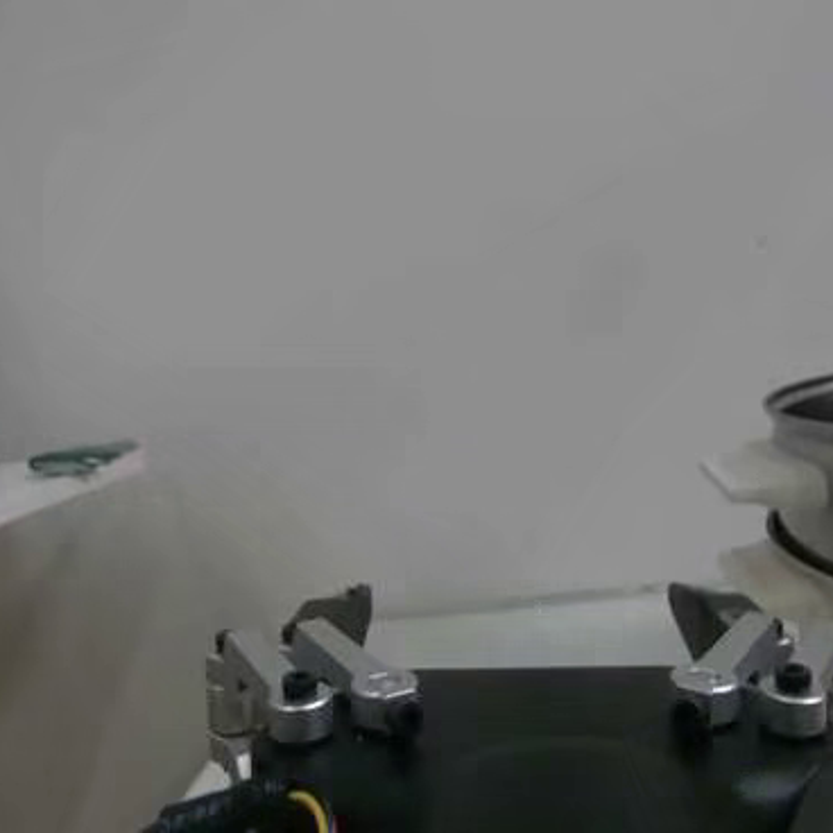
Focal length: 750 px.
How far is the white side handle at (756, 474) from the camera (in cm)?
36.5
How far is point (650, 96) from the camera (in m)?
0.674
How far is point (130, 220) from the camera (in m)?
0.733
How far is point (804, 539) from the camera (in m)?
0.384
